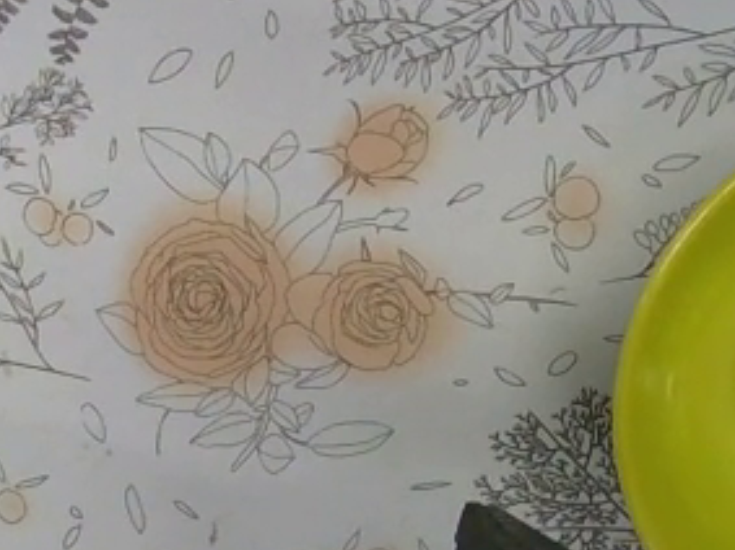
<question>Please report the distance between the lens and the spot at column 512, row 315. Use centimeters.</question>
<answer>24.4</answer>
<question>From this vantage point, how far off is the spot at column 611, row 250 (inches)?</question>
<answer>9.5</answer>
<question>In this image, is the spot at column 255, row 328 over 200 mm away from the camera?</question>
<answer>Yep</answer>
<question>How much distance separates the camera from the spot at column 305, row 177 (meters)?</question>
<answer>0.248</answer>
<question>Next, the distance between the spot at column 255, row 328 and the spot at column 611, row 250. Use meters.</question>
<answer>0.083</answer>
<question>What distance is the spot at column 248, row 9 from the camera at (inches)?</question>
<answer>9.8</answer>
